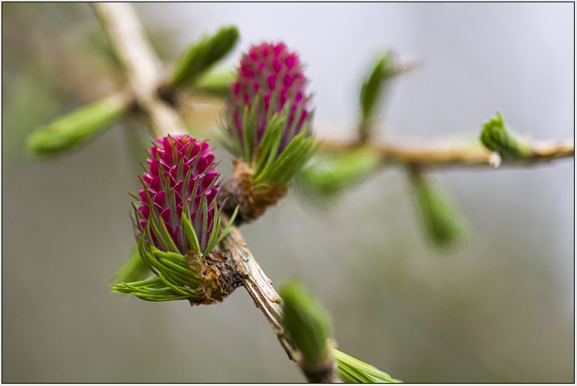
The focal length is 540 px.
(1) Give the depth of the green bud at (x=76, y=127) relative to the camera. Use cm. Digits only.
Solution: 5.7
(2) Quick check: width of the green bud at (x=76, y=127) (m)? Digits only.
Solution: 0.004
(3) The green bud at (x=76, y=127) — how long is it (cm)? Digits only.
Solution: 1.2
